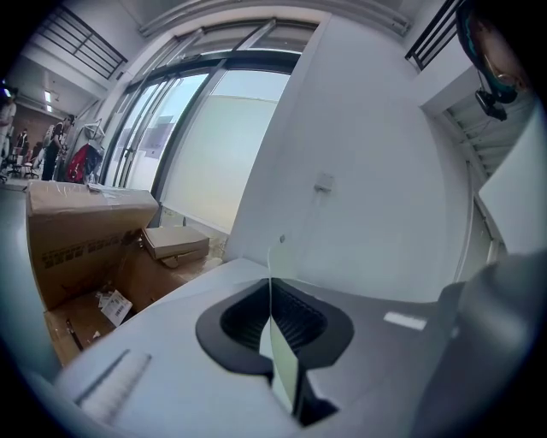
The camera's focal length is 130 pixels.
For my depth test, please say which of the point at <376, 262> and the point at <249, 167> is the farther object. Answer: point at <249, 167>
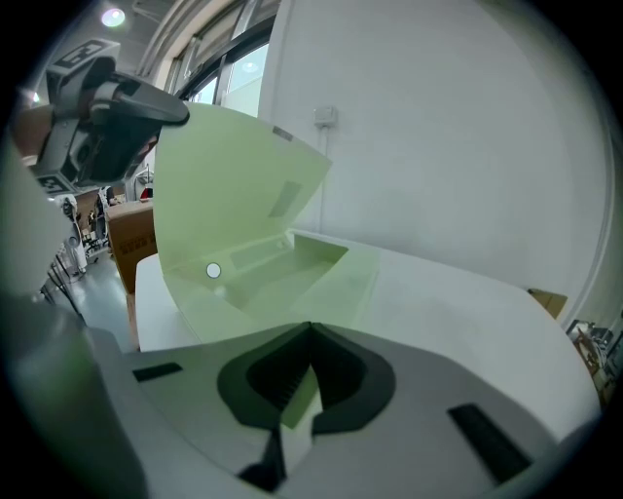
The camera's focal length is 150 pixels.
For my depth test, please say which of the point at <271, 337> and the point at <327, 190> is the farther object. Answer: point at <327, 190>
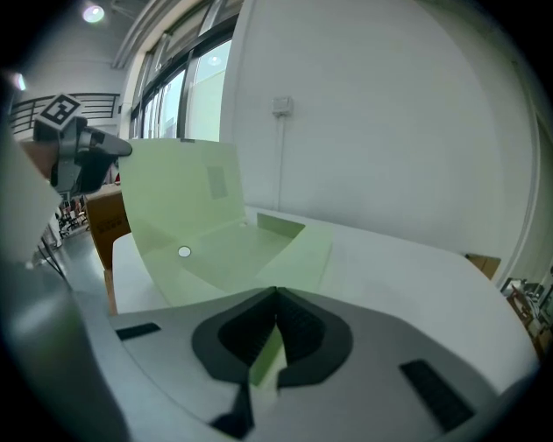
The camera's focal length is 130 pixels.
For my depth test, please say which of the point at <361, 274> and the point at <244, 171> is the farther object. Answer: point at <244, 171>
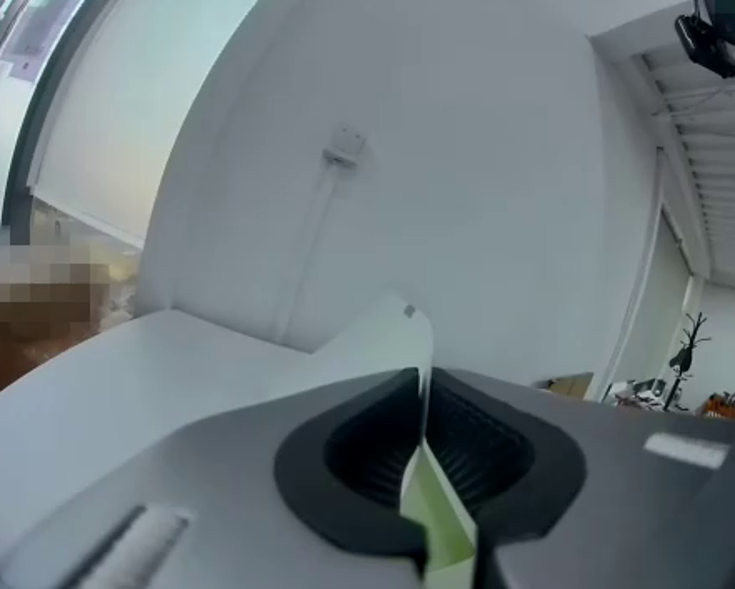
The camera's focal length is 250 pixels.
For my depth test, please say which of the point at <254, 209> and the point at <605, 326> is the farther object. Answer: point at <605, 326>
